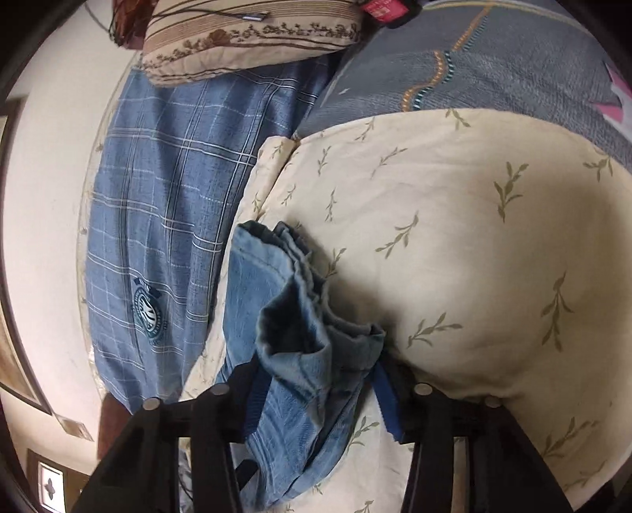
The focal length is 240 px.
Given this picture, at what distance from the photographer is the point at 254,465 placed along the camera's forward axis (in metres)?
0.183

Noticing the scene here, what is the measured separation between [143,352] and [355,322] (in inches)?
26.51

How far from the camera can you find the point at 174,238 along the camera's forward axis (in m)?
0.406

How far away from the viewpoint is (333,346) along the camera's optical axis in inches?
3.92

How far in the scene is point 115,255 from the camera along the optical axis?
41.4 centimetres

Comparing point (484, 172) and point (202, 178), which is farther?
point (202, 178)

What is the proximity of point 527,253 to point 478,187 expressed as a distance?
36mm

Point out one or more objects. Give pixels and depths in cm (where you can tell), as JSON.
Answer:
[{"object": "grey patterned cover", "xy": [493, 66]}, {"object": "leg hems", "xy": [311, 339], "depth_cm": 10.5}]

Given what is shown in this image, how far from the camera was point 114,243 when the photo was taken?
1.321 ft

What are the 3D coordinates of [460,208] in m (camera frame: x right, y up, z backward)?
(0.060, 0.030, -0.089)

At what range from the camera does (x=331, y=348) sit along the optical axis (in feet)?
0.319

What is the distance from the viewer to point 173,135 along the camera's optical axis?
338mm

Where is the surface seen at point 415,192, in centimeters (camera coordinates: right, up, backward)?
(4.8, 4.3, -11.0)

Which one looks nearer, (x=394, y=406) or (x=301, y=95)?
(x=394, y=406)

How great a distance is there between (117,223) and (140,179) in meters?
0.116

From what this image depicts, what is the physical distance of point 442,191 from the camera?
0.097 m

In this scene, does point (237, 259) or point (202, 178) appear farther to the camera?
point (202, 178)

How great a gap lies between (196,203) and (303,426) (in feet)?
1.334
